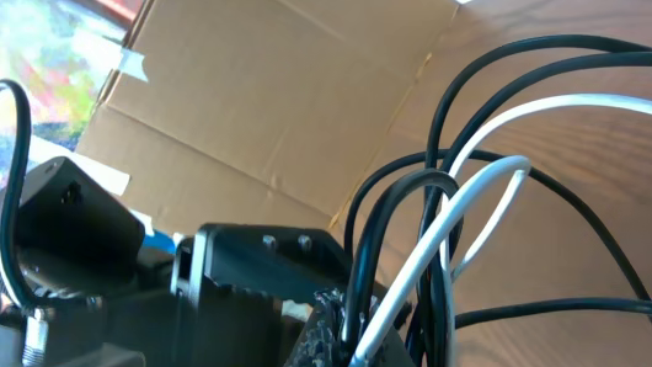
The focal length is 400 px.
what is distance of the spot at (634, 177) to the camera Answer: 33.9 cm
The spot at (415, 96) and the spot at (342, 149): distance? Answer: 21.1 cm
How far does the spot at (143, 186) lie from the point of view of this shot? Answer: 92.0 cm
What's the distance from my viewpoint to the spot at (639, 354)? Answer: 27.4 cm
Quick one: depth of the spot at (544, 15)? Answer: 59.2 cm
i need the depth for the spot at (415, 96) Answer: 91.8 cm
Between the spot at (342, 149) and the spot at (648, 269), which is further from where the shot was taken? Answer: The spot at (342, 149)
